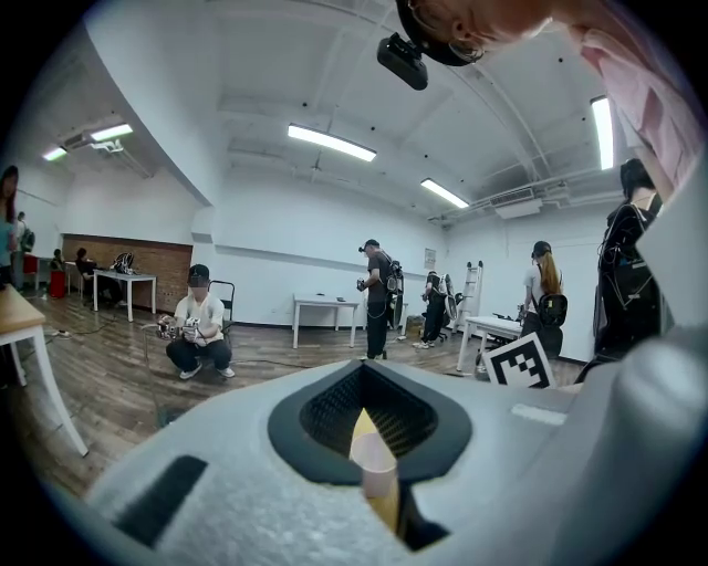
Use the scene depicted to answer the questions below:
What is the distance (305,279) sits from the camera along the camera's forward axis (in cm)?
303.1

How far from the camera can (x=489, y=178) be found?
2341 mm

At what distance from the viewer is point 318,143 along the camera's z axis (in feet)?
5.451

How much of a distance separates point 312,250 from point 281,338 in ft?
5.364

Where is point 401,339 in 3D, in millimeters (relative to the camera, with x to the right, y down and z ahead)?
(875, 1140, 3049)

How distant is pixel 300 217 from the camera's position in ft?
9.443

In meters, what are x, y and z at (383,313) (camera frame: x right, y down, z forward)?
(0.317, 0.372, 1.866)

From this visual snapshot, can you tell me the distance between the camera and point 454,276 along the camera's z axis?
4.082 metres

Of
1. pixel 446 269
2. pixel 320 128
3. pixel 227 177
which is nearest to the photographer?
pixel 320 128

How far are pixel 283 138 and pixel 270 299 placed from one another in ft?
8.858

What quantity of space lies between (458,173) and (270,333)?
437.2 cm

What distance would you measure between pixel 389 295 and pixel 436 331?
168.9 centimetres

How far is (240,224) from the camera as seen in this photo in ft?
8.108

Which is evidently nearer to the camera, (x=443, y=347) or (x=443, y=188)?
(x=443, y=188)

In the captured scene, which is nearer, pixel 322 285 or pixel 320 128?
pixel 320 128

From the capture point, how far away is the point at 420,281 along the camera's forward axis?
13.204 ft

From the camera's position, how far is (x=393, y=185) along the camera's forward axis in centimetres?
317.0

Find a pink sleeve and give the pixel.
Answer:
(647, 100)
